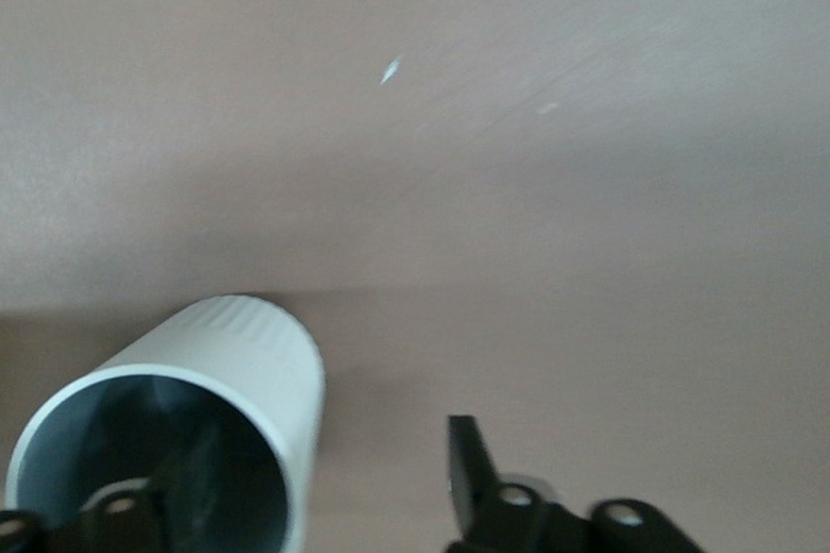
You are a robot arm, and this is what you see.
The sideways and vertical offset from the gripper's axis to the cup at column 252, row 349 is 27 millimeters to the left and 20 millimeters up.
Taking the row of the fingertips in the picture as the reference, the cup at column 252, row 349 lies above it.
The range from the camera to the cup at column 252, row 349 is 184 millimeters.
